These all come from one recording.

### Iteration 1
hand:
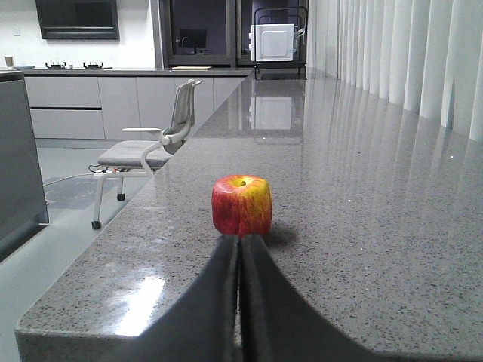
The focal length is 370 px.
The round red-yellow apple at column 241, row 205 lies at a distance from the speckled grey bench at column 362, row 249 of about 5.2 inches.
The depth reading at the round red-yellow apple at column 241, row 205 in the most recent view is 14.9 inches.
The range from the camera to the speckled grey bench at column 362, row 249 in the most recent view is 15.3 inches.

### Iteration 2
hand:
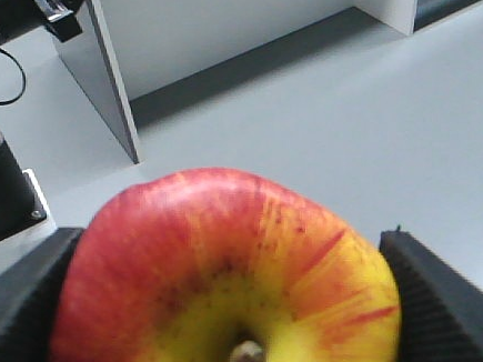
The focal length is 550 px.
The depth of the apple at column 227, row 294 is 3.9 inches.
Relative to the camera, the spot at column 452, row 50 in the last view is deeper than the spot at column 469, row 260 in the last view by 24.2 inches.
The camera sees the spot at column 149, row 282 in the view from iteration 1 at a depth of 13.2 inches.
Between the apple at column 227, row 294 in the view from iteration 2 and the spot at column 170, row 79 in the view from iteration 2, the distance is 79.0 inches.
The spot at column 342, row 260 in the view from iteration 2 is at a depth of 4.0 inches.
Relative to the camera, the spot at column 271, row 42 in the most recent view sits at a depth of 85.1 inches.
